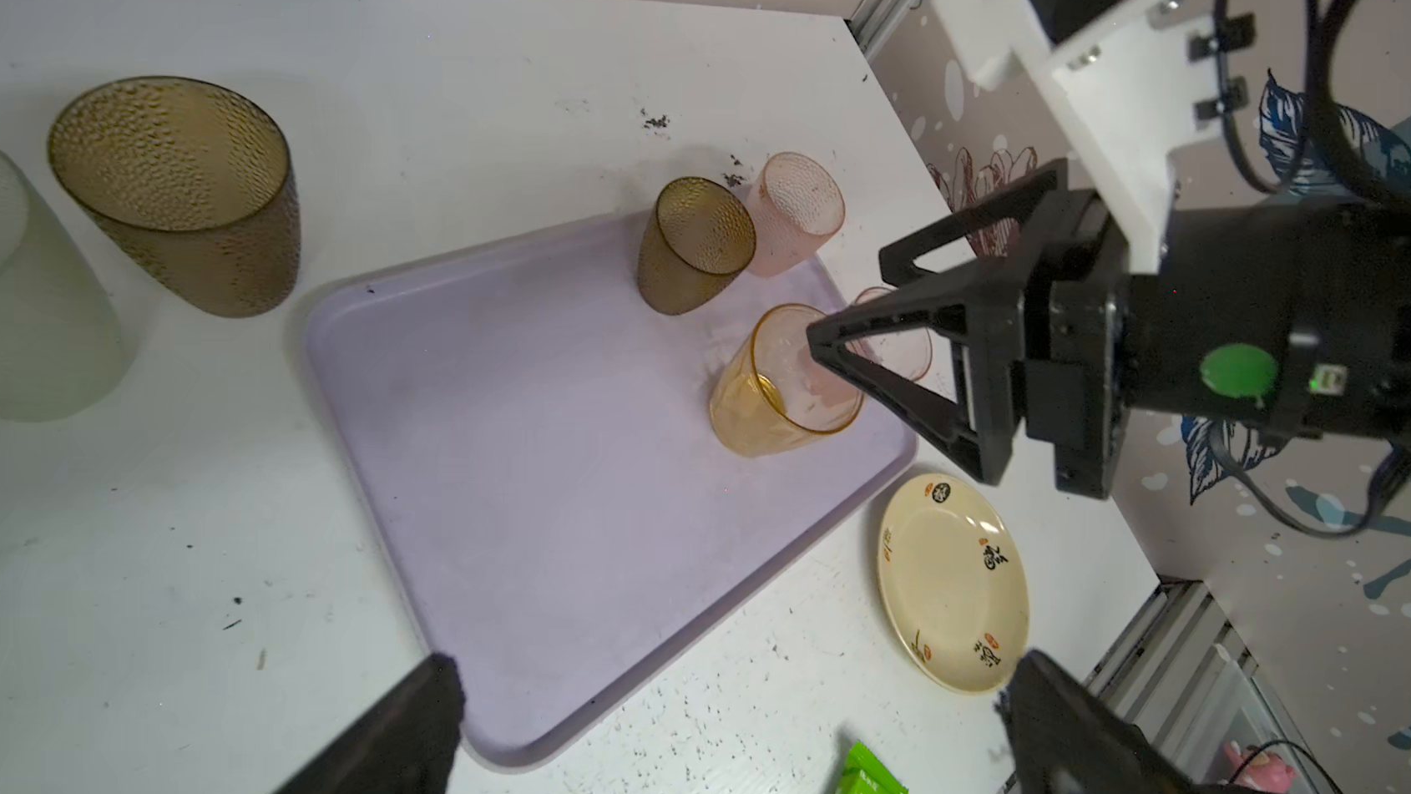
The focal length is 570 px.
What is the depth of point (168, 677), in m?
0.249
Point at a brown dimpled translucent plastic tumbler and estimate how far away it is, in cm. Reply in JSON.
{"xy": [170, 155], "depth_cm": 27.5}
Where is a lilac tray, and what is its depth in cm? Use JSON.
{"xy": [577, 528], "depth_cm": 34.6}
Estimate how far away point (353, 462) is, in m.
0.305
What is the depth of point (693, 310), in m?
0.444
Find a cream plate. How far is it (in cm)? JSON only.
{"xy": [955, 597], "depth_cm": 44.9}
